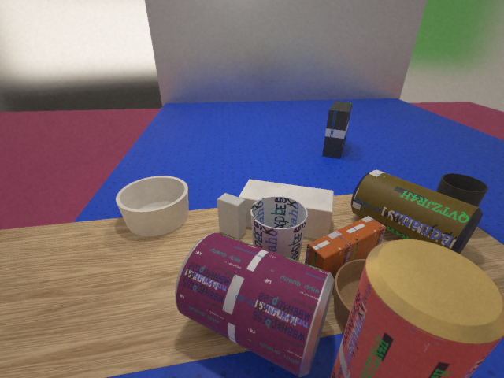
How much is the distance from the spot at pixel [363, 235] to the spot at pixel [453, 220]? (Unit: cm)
9.2 centimetres
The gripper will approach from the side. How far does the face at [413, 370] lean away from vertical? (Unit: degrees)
0 deg
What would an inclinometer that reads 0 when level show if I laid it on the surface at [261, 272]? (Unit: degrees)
9 deg
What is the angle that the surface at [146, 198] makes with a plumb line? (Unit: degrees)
6 deg
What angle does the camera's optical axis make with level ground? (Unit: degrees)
31 deg
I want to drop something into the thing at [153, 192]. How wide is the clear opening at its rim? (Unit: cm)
8.0 centimetres
